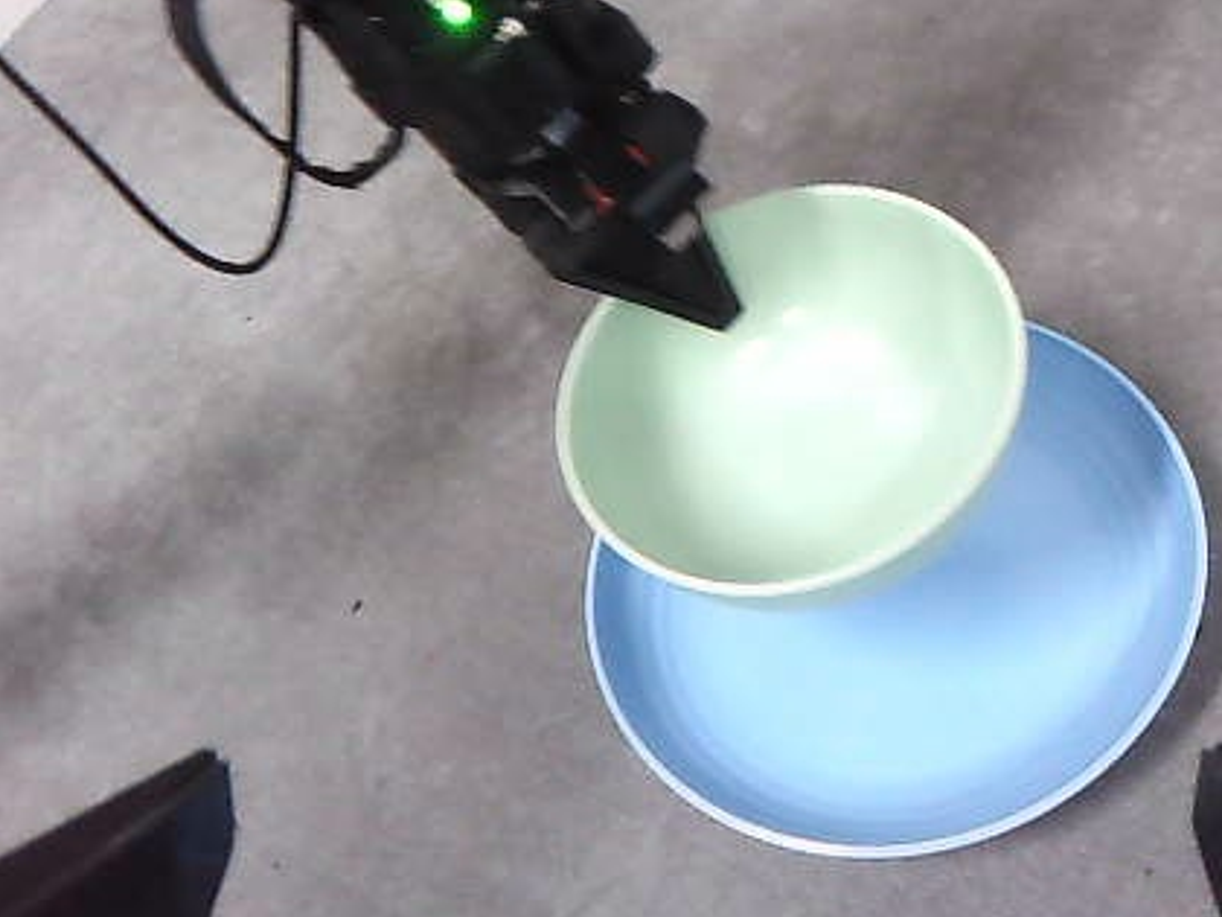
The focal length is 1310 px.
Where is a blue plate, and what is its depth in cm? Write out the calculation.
Pixel: (917, 714)
Opposite edges: (649, 764), (1196, 490)
Size in the image = sqrt((1196 - 649)^2 + (764 - 490)^2) = 612 px
True size: about 18.6 cm
Depth = focal length * true size / size in the image = 1310 * 18.6 / 612 = 39.8 cm
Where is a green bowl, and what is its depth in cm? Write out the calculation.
Pixel: (778, 458)
Opposite edges: (609, 544), (986, 250)
Size in the image = sqrt((986 - 609)^2 + (544 - 250)^2) = 478 px
True size: about 13.6 cm
Depth = focal length * true size / size in the image = 1310 * 13.6 / 478 = 37.3 cm
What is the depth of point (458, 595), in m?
0.486
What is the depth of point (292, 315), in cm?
59.4
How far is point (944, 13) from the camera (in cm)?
57.7
